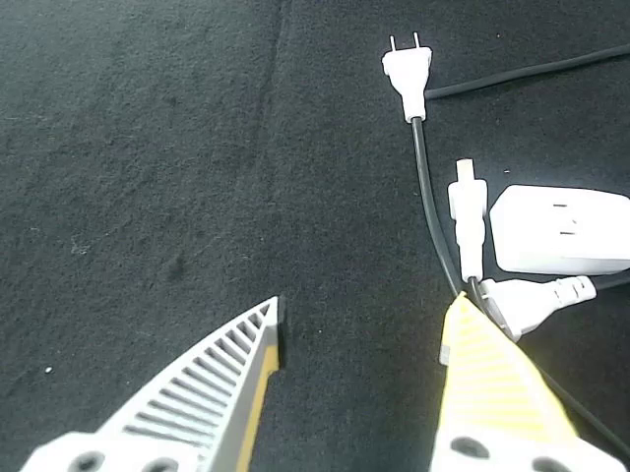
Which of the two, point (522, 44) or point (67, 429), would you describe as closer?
point (67, 429)

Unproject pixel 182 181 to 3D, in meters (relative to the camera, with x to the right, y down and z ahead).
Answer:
(-0.067, -0.028, 0.225)

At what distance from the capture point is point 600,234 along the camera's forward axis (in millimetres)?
164

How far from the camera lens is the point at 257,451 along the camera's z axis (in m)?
0.16

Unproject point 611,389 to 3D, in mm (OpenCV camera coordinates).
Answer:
(104, 53, 155)

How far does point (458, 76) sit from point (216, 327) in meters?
0.18

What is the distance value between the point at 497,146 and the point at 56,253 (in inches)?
8.51

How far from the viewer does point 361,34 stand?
26.2 centimetres

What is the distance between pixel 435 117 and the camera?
22.4 centimetres

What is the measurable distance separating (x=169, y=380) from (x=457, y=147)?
17.0 cm

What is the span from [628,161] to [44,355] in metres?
0.27

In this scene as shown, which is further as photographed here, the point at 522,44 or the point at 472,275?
the point at 522,44

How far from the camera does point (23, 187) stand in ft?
0.78

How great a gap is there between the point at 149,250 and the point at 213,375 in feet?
0.40

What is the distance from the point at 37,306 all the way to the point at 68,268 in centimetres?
2.0

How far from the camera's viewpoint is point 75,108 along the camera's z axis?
262 mm

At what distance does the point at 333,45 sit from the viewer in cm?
26.1

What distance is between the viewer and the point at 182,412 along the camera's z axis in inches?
3.51

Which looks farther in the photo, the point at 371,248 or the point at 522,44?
the point at 522,44

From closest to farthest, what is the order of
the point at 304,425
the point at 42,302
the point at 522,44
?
the point at 304,425
the point at 42,302
the point at 522,44

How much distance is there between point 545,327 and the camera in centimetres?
16.8

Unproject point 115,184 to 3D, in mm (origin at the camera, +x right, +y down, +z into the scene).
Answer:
(-102, -27, 230)

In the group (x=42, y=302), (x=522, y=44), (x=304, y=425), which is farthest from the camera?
(x=522, y=44)
